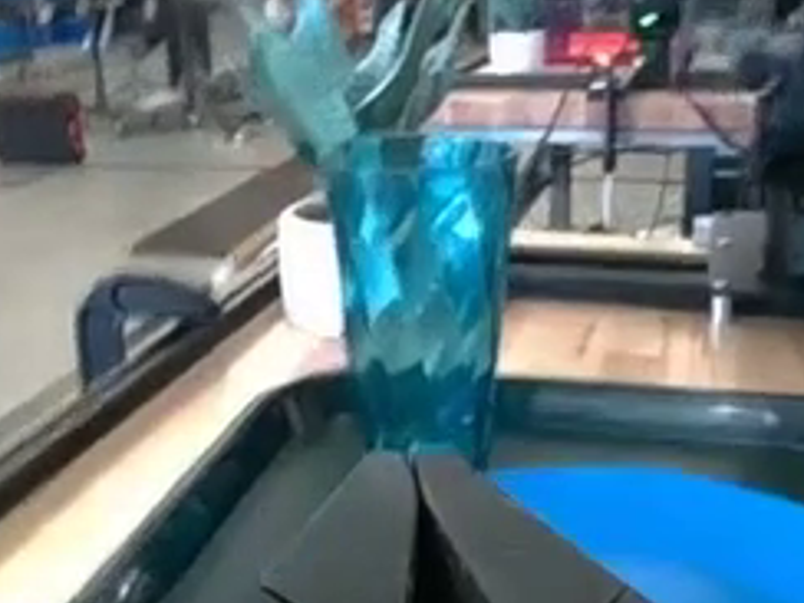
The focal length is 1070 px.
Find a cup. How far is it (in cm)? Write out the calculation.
Pixel: (420, 189)
Opposite edges: (344, 299), (502, 299)
Size in the image = 502 - 344 = 158 px
Physical size: about 7.3 cm
Depth = focal length * physical size / size in the image = 1070 * 7.3 / 158 = 49.4 cm
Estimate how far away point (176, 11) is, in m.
5.433
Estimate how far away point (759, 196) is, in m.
0.707
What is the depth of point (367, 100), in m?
0.665
